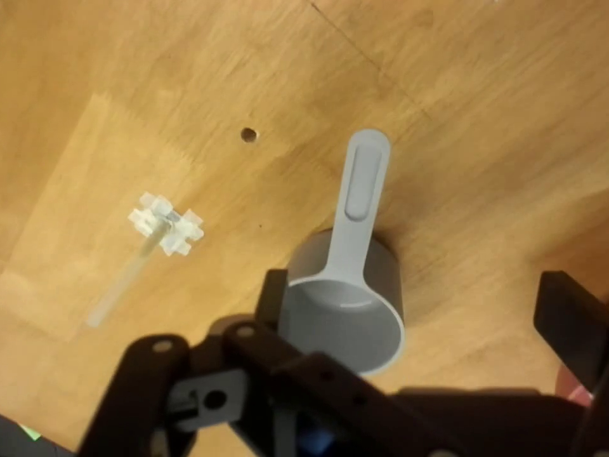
**Which is more close to camera, the surface at (398, 376) or the surface at (316, 198)? Reply in plain English.**
Out of the surface at (398, 376) and the surface at (316, 198), closest to the camera is the surface at (316, 198).

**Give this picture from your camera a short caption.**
Grey measuring scoop on a wooden surface

**Give me the depth of the surface at (567, 385). Reply in plain English.**
From the viewpoint of this photo, the surface at (567, 385) is 26.1 centimetres away.

**Estimate how far from the lens the point at pixel (347, 323) is. Reply in plain English.**
The point at pixel (347, 323) is at a depth of 32.3 centimetres.

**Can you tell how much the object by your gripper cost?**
No, I can't tell its price from a photo.

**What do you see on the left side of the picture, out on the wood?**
There's a thin, pale translucent stick with a whitish, notched piece at one end.

**Pick the farther one: the surface at (305, 278) or the surface at (401, 415). Reply in plain English.**
Between the surface at (305, 278) and the surface at (401, 415), the object deeper in the scene is the surface at (305, 278).

